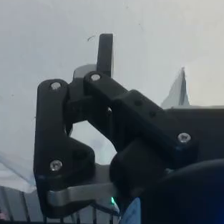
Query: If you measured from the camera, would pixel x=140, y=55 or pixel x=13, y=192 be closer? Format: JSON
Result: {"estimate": "pixel x=140, y=55"}
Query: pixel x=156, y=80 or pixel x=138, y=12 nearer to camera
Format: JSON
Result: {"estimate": "pixel x=138, y=12"}
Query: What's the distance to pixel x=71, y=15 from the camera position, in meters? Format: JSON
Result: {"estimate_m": 0.632}
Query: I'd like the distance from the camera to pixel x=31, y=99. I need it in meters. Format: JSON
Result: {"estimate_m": 0.770}
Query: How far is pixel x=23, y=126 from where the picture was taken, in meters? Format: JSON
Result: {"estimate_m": 0.826}
